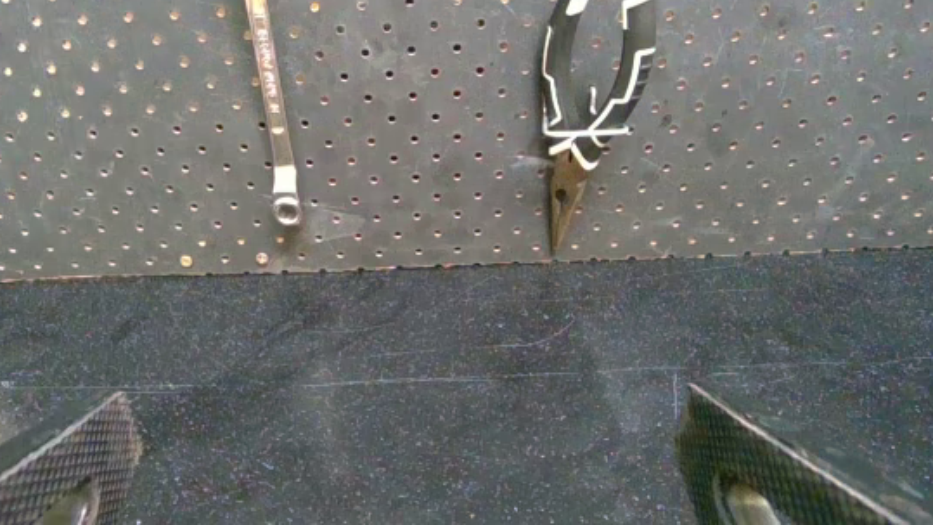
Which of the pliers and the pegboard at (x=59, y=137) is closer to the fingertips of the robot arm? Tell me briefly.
Should be the pliers.
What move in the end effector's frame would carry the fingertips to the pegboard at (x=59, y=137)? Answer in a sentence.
Move 21.8 cm to the left, 3.5 cm down and 24.0 cm forward.
